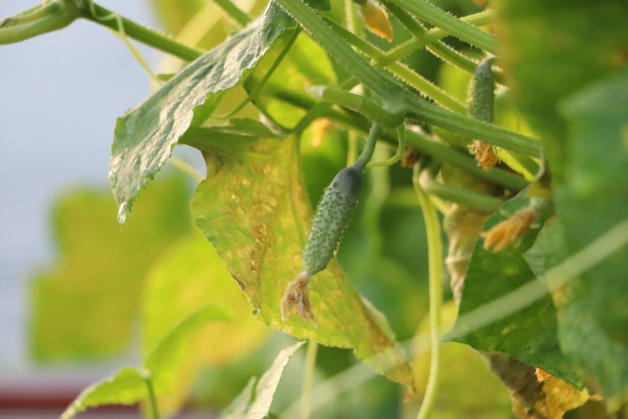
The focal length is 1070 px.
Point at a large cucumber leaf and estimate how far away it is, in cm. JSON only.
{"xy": [276, 245], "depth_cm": 44.5}
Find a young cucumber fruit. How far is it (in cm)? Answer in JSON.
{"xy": [331, 218], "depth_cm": 37.9}
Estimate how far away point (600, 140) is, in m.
0.284
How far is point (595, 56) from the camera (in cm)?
30.3
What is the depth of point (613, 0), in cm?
30.4
